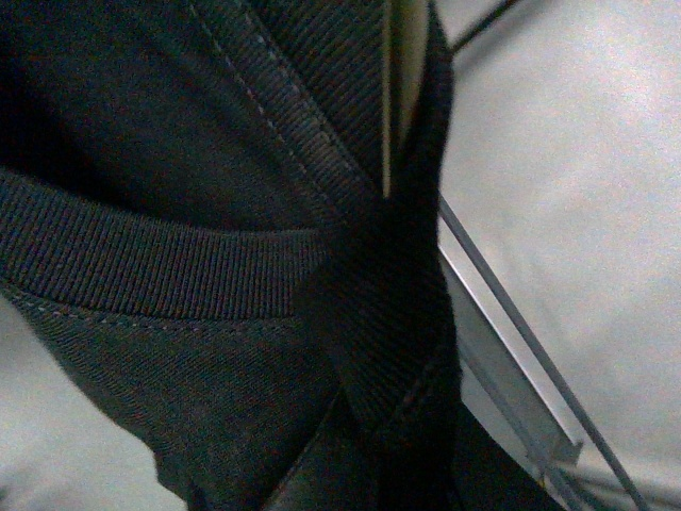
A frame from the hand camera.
Prompt: How far away from the viewer does the black T-shirt at <213, 159> sit? [mm]
Response: ~94 mm

Prompt: depth of point <225, 176>
[mm]
Response: ~96 mm

Prompt: How far away from the viewer does point <96, 254> sit? [mm]
Response: ~83 mm

Prompt: Work out how far point <292, 81> is from the camera's viewpoint. [mm]
Response: ~66 mm

Prompt: So how far away from us is point <334, 426> in this picture? [mm]
Response: ~63 mm

Prompt: More than 40 mm between the camera and point <256, 60>?
Response: yes

Prompt: Tell me the distance from the viewpoint to point <507, 456>. [mm]
Response: ~61 mm

